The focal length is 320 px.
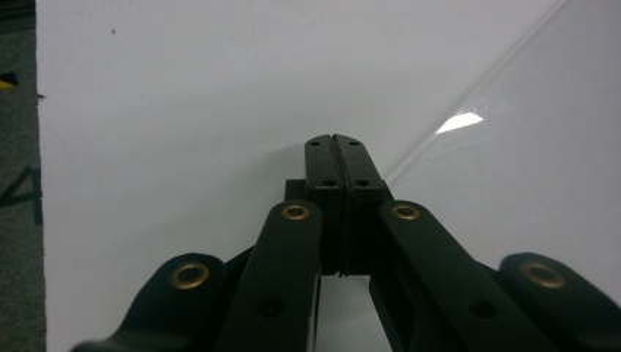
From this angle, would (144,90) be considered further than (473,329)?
Yes

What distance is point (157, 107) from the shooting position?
0.114m

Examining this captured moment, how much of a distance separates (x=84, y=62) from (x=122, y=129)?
0.035 m

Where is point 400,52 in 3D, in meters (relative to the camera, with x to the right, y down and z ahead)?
(0.038, -0.052, 0.133)

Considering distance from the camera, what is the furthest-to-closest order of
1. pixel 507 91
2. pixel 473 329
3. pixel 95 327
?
pixel 507 91, pixel 95 327, pixel 473 329

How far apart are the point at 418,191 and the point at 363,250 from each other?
41 millimetres

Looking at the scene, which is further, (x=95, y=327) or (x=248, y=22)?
(x=248, y=22)

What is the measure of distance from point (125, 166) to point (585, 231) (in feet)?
0.525

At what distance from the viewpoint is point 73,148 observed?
0.353 feet

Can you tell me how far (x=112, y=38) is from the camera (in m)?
0.124

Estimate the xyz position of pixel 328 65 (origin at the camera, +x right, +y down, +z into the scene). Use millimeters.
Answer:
(7, -45, 128)

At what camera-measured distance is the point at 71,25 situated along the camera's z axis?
126 millimetres

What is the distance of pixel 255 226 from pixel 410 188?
0.054m

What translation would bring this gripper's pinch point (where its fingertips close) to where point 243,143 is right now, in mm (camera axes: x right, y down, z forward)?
(-28, -7, 5)

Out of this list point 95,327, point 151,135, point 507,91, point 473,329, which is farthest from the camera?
point 507,91

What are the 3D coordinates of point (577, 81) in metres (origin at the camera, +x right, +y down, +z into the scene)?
(0.115, -0.041, 0.136)

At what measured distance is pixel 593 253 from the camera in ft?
0.350

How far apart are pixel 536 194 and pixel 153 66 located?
0.149 m

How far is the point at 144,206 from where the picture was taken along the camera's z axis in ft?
0.336

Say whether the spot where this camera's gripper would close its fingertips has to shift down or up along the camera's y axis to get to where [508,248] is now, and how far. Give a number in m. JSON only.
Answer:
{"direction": "down", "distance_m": 0.029}

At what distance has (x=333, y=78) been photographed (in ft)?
0.411

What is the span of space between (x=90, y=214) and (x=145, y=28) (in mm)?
76

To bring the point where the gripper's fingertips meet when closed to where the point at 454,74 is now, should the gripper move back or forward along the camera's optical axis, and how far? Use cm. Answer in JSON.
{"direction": "forward", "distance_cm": 2.4}

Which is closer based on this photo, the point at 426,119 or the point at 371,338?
the point at 371,338

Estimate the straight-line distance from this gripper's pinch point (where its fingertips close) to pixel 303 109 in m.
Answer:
0.025

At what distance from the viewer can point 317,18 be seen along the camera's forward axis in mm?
137

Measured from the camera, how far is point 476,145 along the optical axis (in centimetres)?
12.0
